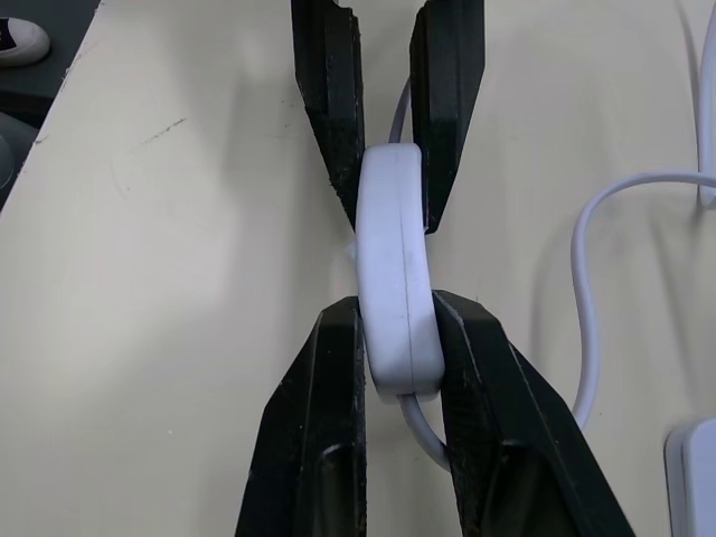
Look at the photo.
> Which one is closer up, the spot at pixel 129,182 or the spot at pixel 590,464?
the spot at pixel 590,464
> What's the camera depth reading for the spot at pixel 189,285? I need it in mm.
150 mm
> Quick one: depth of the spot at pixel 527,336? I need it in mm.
159 mm
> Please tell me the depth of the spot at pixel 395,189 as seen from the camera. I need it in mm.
98 mm
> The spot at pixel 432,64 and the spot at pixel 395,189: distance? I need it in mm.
31 mm
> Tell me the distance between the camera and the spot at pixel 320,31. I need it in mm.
100 mm
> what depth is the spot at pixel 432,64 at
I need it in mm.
102 mm
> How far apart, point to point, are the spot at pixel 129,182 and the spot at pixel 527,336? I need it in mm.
155 mm
